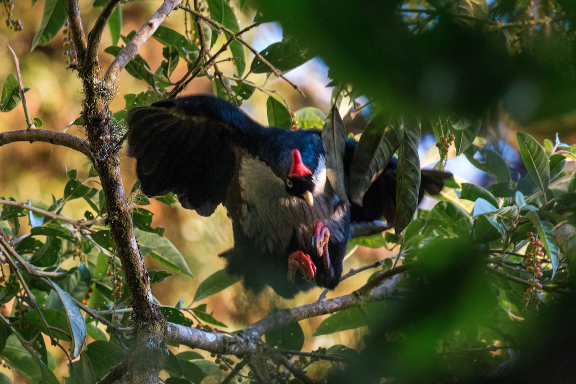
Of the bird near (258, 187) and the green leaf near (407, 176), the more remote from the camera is the bird.
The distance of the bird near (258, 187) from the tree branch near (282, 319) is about 0.4 m.
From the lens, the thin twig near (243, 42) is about 1.5 m away.
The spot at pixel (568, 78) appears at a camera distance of 0.7 m.
